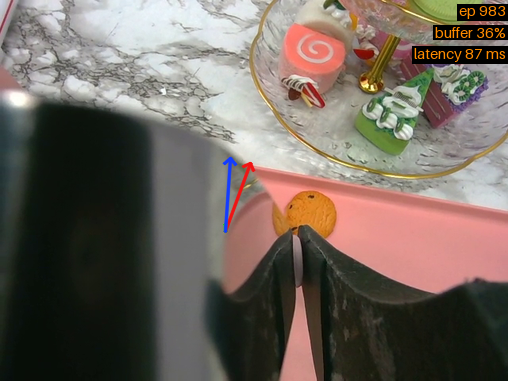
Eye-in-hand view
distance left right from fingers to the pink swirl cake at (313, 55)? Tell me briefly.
About 0.058 m to the right.

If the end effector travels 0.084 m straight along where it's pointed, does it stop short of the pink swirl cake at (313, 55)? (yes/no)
Yes.

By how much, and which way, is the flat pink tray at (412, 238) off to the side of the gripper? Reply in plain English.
For the flat pink tray at (412, 238): 0.133 m to the right.

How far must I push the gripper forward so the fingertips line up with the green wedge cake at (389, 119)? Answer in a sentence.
I'd say 0.122 m.

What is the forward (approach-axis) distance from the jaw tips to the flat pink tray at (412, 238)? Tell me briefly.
The flat pink tray at (412, 238): 0.051 m.

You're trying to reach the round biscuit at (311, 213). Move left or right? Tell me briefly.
Going by the photo, right.

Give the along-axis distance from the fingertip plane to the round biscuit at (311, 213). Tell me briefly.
Approx. 0.067 m.

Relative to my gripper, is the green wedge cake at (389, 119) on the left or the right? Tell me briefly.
From what I can see, right.

